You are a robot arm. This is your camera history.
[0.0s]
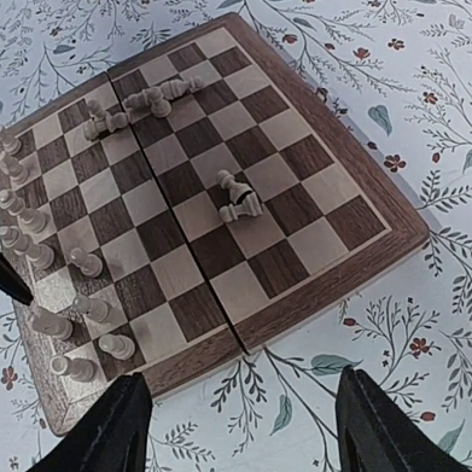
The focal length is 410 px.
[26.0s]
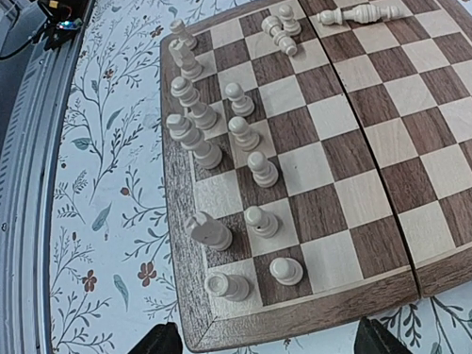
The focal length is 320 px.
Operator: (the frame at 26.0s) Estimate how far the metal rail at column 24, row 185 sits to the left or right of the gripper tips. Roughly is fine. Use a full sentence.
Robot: In the left-right direction, the metal rail at column 24, row 185 is displaced from the claw by 284 millimeters left.
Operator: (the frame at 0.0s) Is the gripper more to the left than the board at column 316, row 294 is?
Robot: yep
